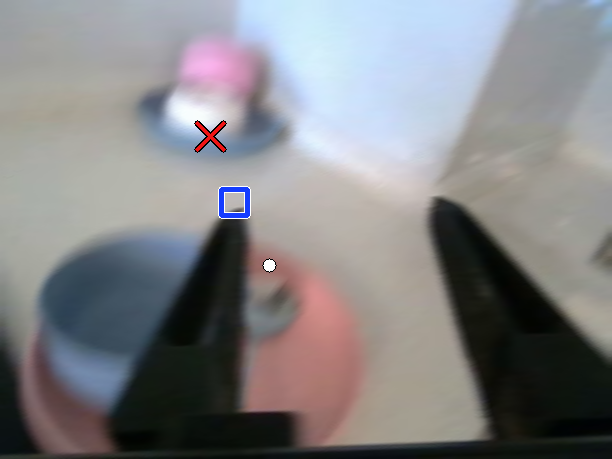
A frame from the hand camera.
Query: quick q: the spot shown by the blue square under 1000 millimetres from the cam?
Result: yes
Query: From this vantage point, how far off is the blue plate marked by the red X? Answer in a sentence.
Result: I'd estimate 528 millimetres.
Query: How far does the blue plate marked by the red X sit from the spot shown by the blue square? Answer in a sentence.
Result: It's about 125 millimetres.
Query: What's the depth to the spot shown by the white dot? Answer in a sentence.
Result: It's roughly 344 millimetres from the lens.
